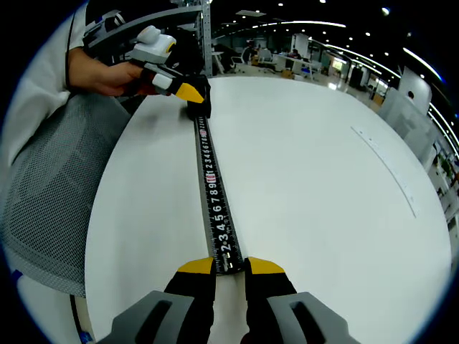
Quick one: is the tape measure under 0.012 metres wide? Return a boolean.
false
